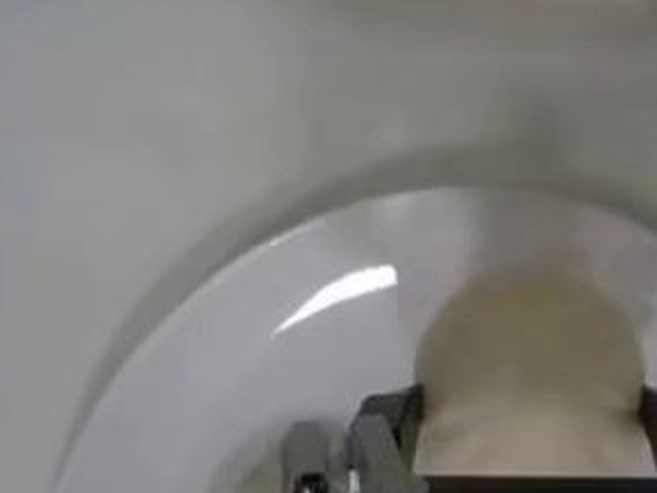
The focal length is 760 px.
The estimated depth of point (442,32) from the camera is thirty-three centimetres.
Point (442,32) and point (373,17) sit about three centimetres from each other.
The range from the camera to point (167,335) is thirty centimetres.
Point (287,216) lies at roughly thirty-two centimetres from the camera.
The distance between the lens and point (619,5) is thirty-two centimetres.
